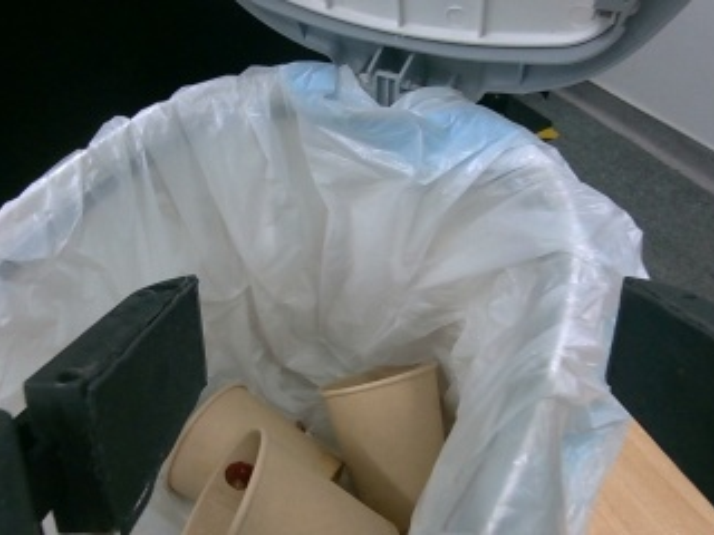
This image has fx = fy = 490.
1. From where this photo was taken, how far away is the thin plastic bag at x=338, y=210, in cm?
Estimated at 23.5 centimeters.
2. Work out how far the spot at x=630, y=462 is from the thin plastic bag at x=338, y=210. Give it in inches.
Around 10.9 inches.
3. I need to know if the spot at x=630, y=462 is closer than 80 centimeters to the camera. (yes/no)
yes
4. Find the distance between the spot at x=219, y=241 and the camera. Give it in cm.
Estimated at 25.4 centimeters.
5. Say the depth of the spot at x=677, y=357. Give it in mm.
The depth is 76 millimeters.
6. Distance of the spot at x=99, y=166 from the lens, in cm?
Close to 19.5 centimeters.
